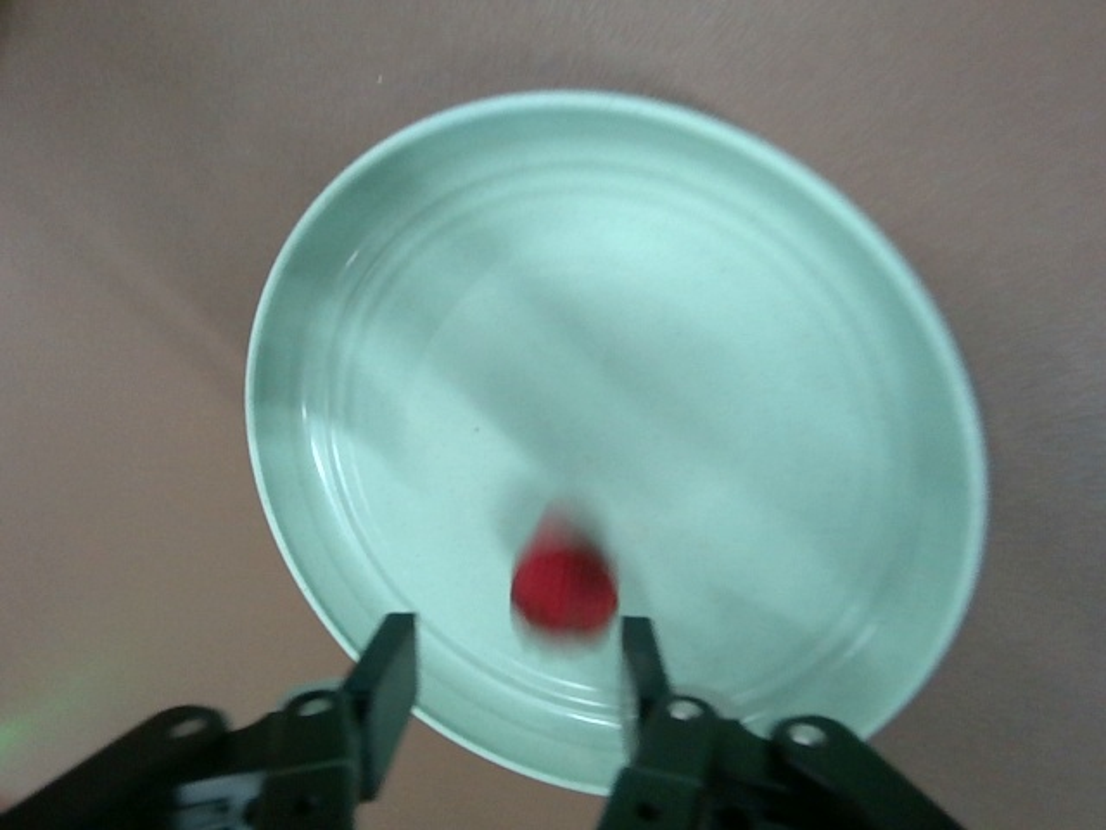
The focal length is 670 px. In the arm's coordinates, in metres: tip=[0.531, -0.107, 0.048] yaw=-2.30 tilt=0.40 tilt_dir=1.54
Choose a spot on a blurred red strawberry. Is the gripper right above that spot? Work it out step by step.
Blurred red strawberry: pixel (565, 587)
Going straight down, the gripper lands at: (558, 599)
Offset right in the image ≈ 0.001 m
Offset up in the image ≈ 0.002 m
Image right, in the arm's axes = (cos(yaw), sin(yaw)) = (cos(-2.30), sin(-2.30)) = (-0.666, -0.746)
Image up, in the arm's axes = (-sin(yaw), cos(yaw)) = (0.746, -0.666)
Move = offset right * image right + offset up * image up = 0.001 * (-0.666, -0.746) + 0.002 * (0.746, -0.666) = (0.001, -0.002) m
Goal = tip + move = (0.531, -0.107) + (0.001, -0.002) = (0.532, -0.109) m
Length of the move = sqrt(0.001^2 + (-0.002)^2) = 0.002 m
Lined up (within 0.02 m)? 0.002 < 0.02, so yes
